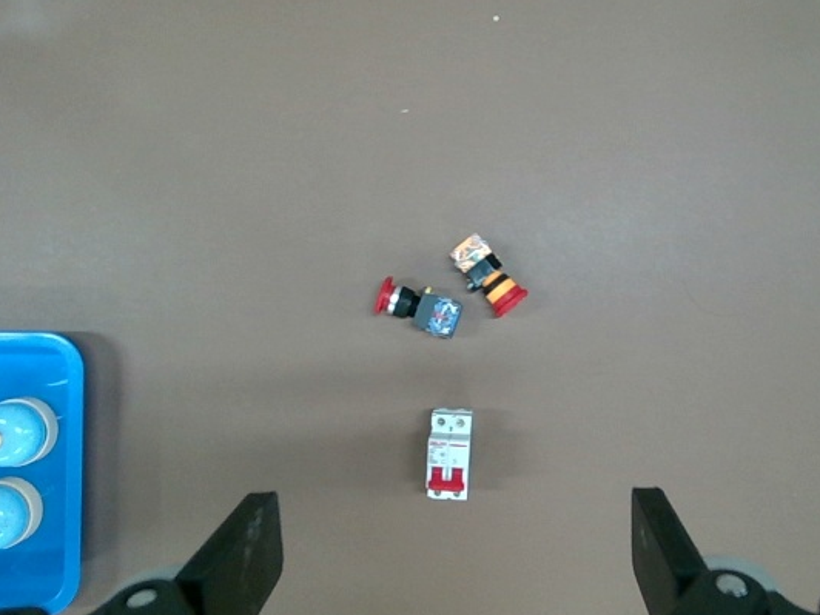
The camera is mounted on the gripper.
**Question:** Distance of the white circuit breaker from the gripper fingertips in mm?
**Answer:** 363 millimeters.

